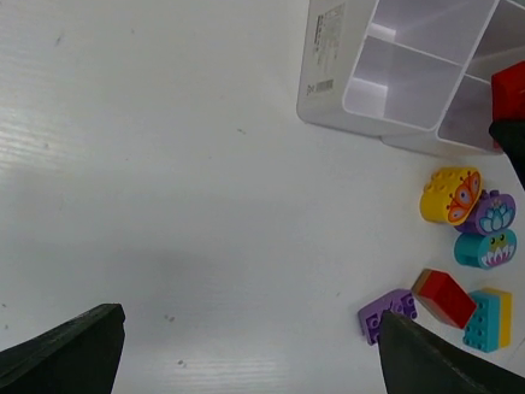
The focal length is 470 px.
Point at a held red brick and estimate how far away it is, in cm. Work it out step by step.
Location: (515, 89)
Edge pixels: (516, 64), (516, 119)
Span in the image = 119 - 64 = 55 px
Real span ~ 4.3 cm
Depth = focal length * real span / span in the image = 470 * 4.3 / 55 = 36.7 cm
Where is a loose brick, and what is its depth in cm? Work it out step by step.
Location: (444, 298)
Edge pixels: (420, 274), (467, 321)
Span in the image = sqrt((467 - 420)**2 + (321 - 274)**2) = 66 px
Real span ~ 7.0 cm
Depth = focal length * real span / span in the image = 470 * 7.0 / 66 = 49.8 cm
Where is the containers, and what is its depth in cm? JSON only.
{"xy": [328, 56], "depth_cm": 35.8}
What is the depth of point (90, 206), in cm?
33.8
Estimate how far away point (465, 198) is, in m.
0.469
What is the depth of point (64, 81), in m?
0.317
